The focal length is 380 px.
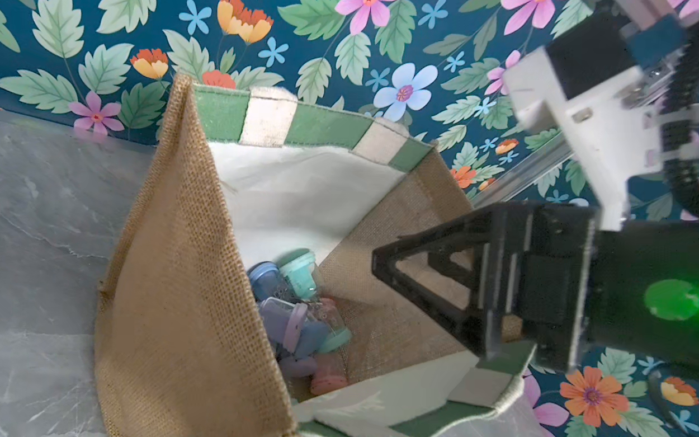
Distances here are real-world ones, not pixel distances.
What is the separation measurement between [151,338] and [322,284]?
0.285 m

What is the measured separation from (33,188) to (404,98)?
47.8 cm

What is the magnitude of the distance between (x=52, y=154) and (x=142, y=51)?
143 mm

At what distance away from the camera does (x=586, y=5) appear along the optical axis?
1.860ft

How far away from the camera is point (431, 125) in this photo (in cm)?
64.4

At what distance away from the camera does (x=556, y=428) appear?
0.716m

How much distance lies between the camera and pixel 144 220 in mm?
220

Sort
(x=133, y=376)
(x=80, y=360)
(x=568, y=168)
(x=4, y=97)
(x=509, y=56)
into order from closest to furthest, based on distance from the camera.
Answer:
(x=133, y=376)
(x=80, y=360)
(x=4, y=97)
(x=509, y=56)
(x=568, y=168)

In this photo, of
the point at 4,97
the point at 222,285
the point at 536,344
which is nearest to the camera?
the point at 222,285

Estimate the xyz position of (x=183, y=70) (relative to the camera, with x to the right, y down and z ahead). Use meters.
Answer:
(-0.192, -0.157, 0.416)

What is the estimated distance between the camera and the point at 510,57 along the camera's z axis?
59.1 centimetres

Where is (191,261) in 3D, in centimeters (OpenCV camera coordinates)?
(-7.6, 1.9, 16.7)

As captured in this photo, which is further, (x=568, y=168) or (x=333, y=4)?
(x=568, y=168)

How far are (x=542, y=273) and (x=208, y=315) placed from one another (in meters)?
0.142

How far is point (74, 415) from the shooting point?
254 millimetres

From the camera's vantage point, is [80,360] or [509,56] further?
[509,56]

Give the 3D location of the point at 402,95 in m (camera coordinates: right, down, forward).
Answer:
(0.067, -0.159, 0.573)

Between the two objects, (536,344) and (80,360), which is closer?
(536,344)

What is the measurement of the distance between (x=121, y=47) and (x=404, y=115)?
39.1 cm

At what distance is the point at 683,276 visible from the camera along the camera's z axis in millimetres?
162

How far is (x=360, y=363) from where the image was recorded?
0.410m

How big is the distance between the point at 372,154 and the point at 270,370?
23.3 centimetres

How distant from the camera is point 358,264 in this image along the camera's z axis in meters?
0.423
